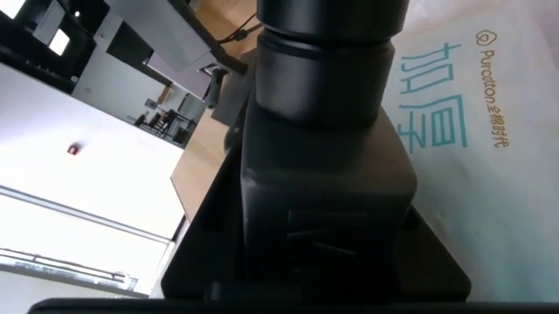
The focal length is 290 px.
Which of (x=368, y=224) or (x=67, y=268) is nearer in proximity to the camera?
(x=368, y=224)

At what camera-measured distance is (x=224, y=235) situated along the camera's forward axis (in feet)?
0.252

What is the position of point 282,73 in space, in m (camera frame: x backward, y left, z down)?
(-0.064, -0.001, -0.019)

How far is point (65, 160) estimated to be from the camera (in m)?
2.877

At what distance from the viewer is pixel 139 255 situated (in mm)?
3243

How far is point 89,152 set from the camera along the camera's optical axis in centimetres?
295.5

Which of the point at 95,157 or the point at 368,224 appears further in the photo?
the point at 95,157

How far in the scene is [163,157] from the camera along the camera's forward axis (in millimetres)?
3258

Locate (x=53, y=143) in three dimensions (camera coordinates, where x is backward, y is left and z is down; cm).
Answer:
(-282.5, 225.1, -17.2)

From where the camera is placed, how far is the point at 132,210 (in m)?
3.185

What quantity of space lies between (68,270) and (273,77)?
148.96 inches

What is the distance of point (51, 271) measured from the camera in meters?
2.860

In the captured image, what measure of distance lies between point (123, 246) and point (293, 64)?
12.103ft

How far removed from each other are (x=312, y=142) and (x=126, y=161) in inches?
136.84

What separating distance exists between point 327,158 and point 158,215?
3.597m

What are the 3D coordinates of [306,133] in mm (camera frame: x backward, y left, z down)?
(-68, -6, -6)

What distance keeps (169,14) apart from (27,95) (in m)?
3.293

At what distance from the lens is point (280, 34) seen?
6.1 centimetres

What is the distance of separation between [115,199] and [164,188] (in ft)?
1.664

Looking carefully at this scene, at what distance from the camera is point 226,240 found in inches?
2.98

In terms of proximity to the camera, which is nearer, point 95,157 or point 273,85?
point 273,85
